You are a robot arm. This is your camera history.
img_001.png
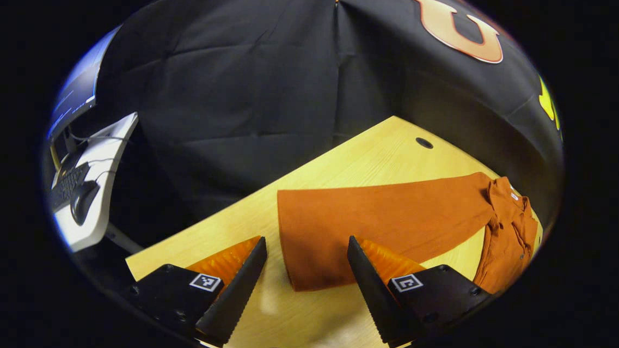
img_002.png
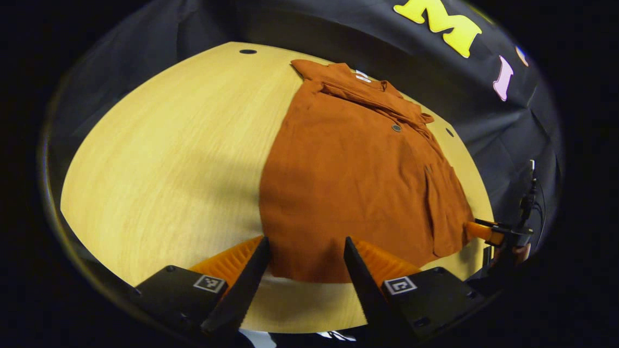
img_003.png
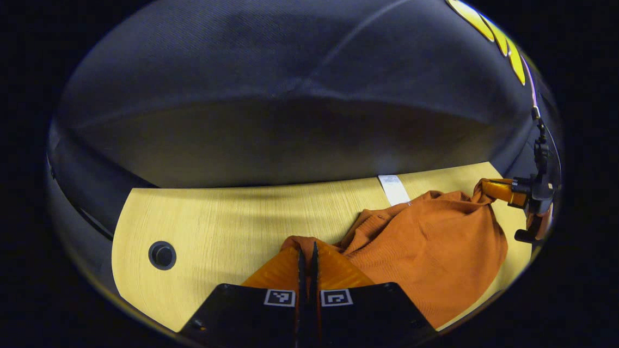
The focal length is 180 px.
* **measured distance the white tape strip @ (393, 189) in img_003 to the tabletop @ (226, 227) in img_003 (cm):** 30.2
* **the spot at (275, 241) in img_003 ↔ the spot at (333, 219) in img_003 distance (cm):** 9.7
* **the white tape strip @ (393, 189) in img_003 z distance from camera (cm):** 30.0
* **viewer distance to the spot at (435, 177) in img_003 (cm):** 33.1
